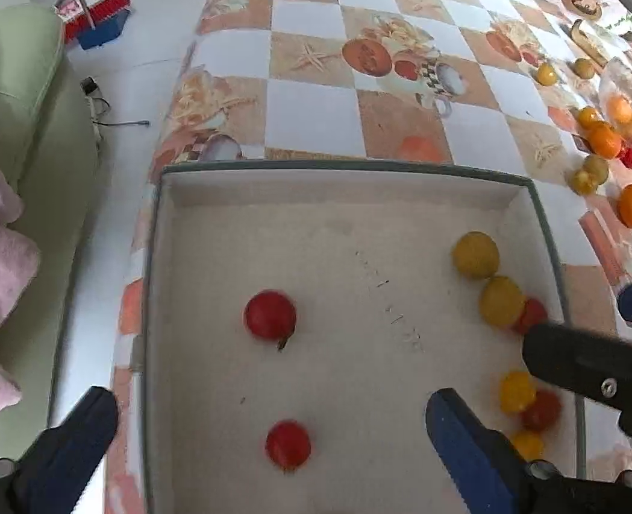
### Note to self: check how much farther point (291, 203) is from the camera than point (402, 513).
Approx. 54 mm.

### Which has the larger depth value, point (561, 77) or point (172, 25)?
Point (172, 25).

### Give me the range from the camera to point (579, 250).
Approx. 224 mm.

### From this vantage point, how far off is point (540, 397)?
Approx. 164 mm.

### What distance separates point (579, 250) from point (402, 513)?
Approx. 213 mm.

### Guess how far point (467, 454) is from the lens.
Approx. 81 mm.

